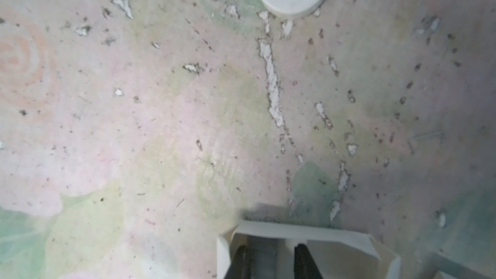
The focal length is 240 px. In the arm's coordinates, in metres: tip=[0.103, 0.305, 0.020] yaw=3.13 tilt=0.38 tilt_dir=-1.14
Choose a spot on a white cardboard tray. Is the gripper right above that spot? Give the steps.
White cardboard tray: pixel (328, 232)
Going straight down, the gripper lands at: (266, 257)
Gap right in the image ~ 0.025 m
Gap up in the image ~ 0.008 m
Image right, in the arm's axes = (cos(yaw), sin(yaw)) = (cos(3.13), sin(3.13)) = (-1.000, 0.012)
Image up, in the arm's axes = (-sin(yaw), cos(yaw)) = (-0.012, -1.000)
Move = gap right * image right + gap up * image up = 0.025 * (-1.000, 0.012) + 0.008 * (-0.012, -1.000) = (-0.025, -0.008) m
Goal = tip + move = (0.103, 0.305) + (-0.025, -0.008) = (0.078, 0.297) m
Distance to move = sqrt((-0.025)**2 + (-0.008)**2) = 0.026 m
Lined up (within 0.02 m)? 0.026 >= 0.02, so no
